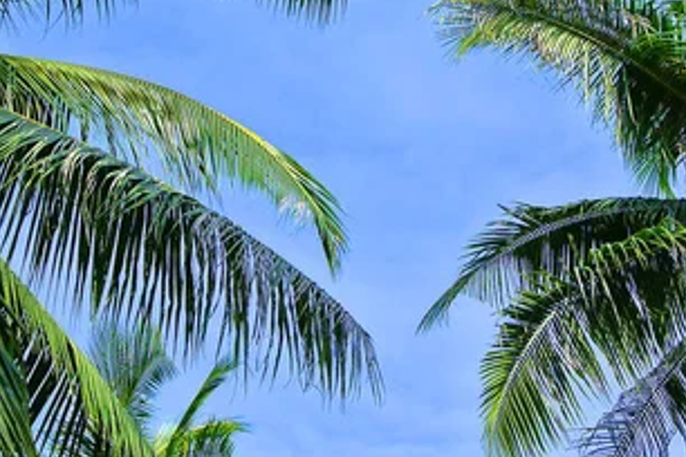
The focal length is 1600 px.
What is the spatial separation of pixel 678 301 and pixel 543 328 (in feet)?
3.29

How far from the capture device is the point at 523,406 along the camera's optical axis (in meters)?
12.2

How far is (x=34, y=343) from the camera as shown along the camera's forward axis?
24.1 ft

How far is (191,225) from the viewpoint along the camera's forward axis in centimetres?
782

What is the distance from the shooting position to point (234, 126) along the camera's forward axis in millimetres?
8689

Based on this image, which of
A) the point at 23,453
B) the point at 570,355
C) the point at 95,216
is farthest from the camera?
the point at 570,355

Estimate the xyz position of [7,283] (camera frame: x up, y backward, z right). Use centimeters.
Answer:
(-25, -719, -151)

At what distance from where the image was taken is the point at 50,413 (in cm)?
755

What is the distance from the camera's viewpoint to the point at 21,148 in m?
7.78

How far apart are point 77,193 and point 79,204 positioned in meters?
0.06

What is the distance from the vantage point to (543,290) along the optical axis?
12.0 m

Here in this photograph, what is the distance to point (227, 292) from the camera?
7.94 metres

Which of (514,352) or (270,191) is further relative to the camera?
(514,352)

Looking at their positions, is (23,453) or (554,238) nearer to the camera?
(23,453)

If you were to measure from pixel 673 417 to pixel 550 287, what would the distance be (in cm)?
141

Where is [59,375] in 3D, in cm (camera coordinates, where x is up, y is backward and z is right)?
(-68, -745, -132)

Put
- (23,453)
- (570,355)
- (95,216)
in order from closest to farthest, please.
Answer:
(23,453), (95,216), (570,355)

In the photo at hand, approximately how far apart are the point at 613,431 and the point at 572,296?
3.56 feet

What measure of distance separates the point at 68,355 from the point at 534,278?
20.5 feet

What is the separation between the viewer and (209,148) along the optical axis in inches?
337

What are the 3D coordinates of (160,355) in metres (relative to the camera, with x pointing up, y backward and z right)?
(-1.29, -16.25, -1.86)

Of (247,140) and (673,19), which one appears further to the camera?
(673,19)

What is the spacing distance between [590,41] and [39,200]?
598cm
